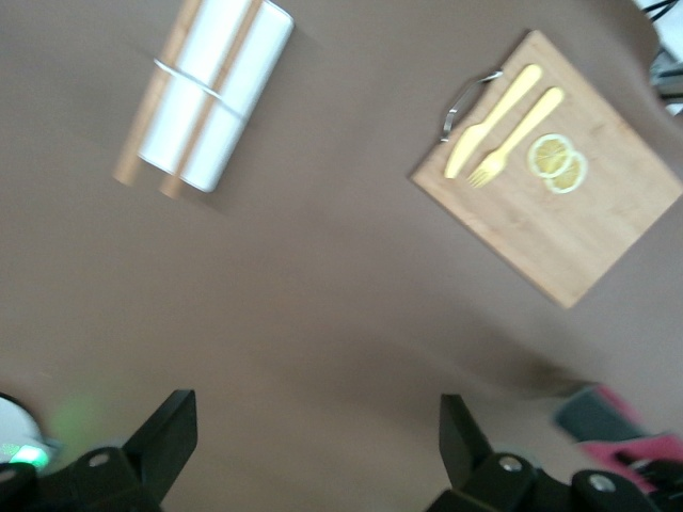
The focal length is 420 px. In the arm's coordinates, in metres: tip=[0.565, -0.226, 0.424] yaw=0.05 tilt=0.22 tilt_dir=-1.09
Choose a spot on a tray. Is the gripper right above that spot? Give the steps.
Tray: pixel (219, 96)
Going straight down, the gripper lands at: (307, 217)
Error right in the image: about -0.087 m
Error up in the image: about 0.150 m
Image right, in the arm's axes = (cos(yaw), sin(yaw)) = (cos(0.05), sin(0.05)) = (0.999, 0.050)
Image up, in the arm's axes = (-sin(yaw), cos(yaw)) = (-0.050, 0.999)
Move = error right * image right + error up * image up = -0.087 * (0.999, 0.050) + 0.150 * (-0.050, 0.999) = (-0.094, 0.145) m
Goal = tip + move = (0.565, -0.226) + (-0.094, 0.145) = (0.471, -0.081) m
Distance to move = sqrt((-0.094)^2 + 0.145^2) = 0.173 m
Lined up (within 0.02 m)? 0.173 >= 0.02, so no
